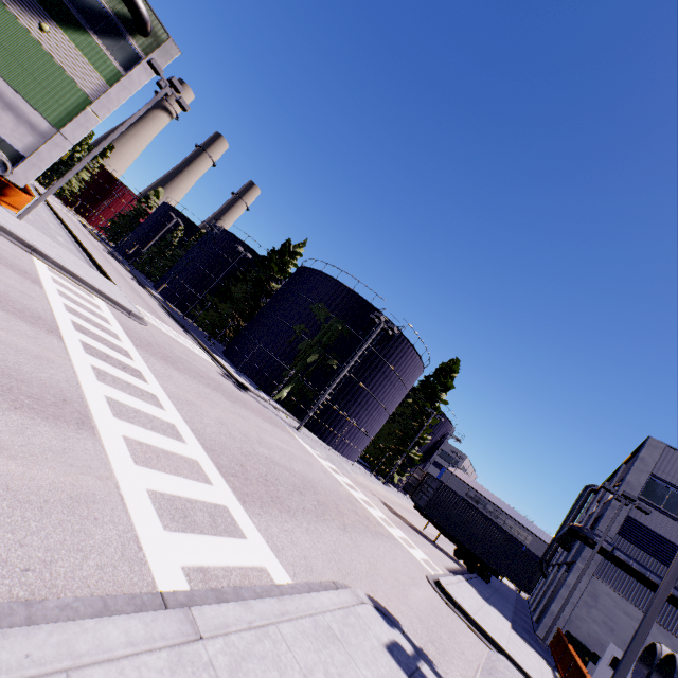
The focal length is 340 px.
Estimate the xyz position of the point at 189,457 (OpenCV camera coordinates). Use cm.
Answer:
(-321, 253, 725)

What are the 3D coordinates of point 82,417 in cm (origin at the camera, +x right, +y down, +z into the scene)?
(-422, 130, 557)

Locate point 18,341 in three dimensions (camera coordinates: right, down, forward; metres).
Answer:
(-5.92, 0.05, 6.26)

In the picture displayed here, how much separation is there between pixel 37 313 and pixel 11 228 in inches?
309

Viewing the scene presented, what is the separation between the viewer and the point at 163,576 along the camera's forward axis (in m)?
3.91

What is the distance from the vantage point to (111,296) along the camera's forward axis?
618 inches

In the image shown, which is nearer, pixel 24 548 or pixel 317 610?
pixel 24 548

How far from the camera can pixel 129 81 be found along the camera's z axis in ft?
75.1

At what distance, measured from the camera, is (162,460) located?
629 cm

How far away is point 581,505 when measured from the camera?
40.9 m

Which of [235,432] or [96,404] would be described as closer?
[96,404]

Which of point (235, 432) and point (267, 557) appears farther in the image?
point (235, 432)

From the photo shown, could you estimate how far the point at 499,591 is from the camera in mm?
25969

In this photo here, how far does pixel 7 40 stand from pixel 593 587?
47118 mm

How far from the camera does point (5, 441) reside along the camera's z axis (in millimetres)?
3967

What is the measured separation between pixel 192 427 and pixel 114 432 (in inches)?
126

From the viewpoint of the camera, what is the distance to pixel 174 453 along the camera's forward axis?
6.87 meters

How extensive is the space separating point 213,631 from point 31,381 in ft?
15.6

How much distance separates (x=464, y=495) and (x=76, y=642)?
7622 centimetres

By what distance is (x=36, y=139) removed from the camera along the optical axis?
69.8 ft

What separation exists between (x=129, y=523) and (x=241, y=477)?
432cm

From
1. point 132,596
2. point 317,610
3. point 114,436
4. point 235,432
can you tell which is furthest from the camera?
point 235,432

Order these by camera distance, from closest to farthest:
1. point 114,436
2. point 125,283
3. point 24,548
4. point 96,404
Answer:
point 24,548 < point 114,436 < point 96,404 < point 125,283
